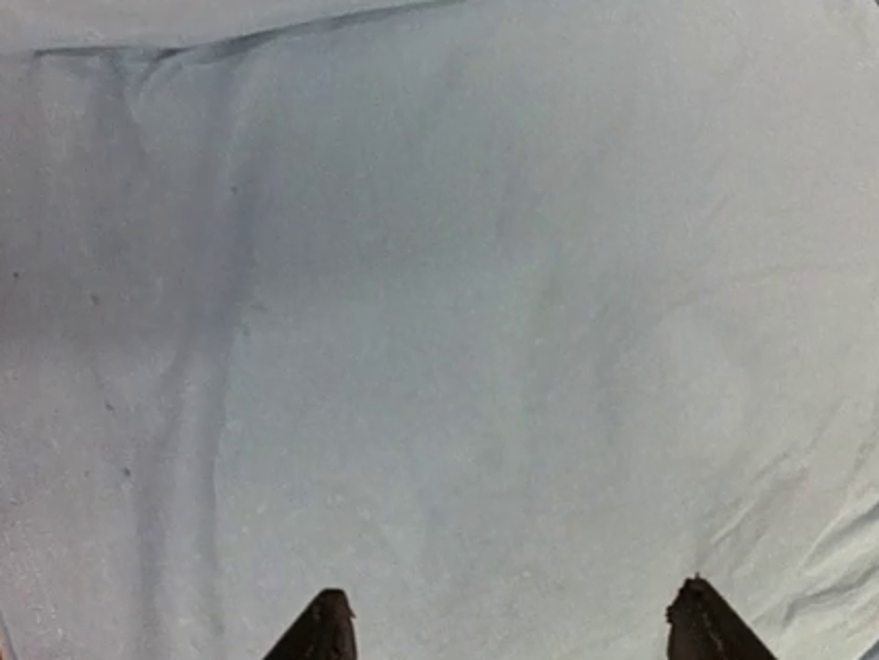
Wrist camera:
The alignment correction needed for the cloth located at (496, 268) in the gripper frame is 0.4 centimeters left and 2.4 centimeters down.
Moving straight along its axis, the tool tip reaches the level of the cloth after 16.3 centimeters.
